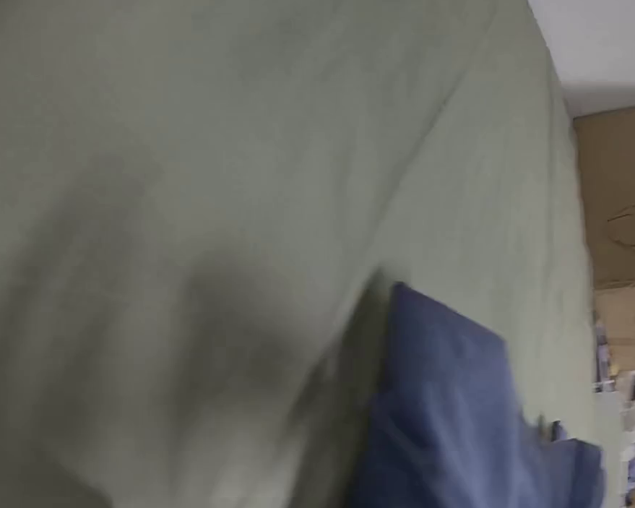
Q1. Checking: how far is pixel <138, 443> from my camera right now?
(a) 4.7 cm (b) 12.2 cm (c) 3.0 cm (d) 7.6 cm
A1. d

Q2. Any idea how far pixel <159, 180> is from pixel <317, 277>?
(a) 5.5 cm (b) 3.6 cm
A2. a

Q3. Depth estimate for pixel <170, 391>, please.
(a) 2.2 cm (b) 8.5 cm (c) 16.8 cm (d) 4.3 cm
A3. b

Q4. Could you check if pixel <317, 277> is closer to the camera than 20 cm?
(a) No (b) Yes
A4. b

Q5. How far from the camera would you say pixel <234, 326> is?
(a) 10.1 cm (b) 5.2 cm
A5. a

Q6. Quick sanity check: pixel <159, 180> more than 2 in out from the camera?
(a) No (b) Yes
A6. b

